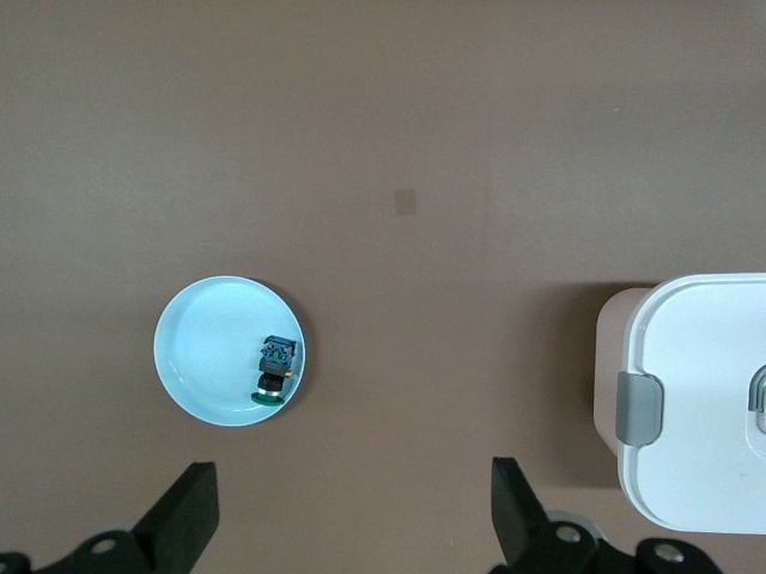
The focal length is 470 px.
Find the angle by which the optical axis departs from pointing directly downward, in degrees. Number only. 5
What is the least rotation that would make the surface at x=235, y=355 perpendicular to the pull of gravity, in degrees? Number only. 2
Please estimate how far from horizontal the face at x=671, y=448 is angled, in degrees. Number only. 1
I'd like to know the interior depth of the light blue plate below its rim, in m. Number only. 0.014
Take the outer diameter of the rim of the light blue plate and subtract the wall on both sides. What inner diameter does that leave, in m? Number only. 0.172
